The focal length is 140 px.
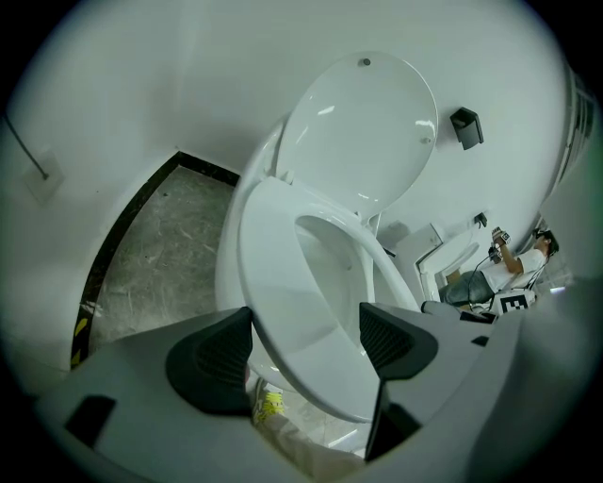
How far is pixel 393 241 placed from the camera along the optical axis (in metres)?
1.21

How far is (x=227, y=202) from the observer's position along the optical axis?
68.7 centimetres

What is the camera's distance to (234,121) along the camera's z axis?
0.46m

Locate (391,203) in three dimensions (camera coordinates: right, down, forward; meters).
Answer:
(0.265, -0.114, 0.386)

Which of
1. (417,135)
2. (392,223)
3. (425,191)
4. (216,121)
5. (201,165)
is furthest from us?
(392,223)

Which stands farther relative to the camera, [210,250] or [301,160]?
[210,250]

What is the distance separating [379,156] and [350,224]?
0.19 metres

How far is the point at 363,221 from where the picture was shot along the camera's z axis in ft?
1.40

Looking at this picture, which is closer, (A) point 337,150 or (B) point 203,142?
(A) point 337,150

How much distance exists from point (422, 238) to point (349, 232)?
78.5cm

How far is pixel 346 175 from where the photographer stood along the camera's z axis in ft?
1.10

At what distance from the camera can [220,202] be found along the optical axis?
665 millimetres

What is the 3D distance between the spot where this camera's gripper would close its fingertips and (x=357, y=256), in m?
0.33

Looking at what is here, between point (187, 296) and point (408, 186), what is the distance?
817 millimetres

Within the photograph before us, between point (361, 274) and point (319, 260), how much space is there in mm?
129

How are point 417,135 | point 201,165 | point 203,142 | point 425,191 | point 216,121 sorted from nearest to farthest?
point 417,135 < point 216,121 < point 203,142 < point 201,165 < point 425,191

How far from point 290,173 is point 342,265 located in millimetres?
312

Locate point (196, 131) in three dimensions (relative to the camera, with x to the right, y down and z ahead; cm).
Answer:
(-49.3, -50.3, 46.7)

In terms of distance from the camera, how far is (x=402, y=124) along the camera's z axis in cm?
24.0

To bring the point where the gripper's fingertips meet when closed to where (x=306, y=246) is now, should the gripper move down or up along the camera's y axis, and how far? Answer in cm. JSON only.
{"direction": "up", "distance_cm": 3.6}

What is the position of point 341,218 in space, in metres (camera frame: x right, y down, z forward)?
(0.100, -0.060, 0.370)

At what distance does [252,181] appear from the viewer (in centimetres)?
25.3

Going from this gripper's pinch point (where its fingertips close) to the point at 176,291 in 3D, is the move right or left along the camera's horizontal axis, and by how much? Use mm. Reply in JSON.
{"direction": "left", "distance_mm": 467}

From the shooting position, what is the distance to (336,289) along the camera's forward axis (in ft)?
1.36

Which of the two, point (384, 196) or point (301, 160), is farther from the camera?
point (384, 196)

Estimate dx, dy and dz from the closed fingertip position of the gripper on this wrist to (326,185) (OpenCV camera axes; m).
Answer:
(0.050, -0.195, 0.237)

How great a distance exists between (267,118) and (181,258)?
65.6cm
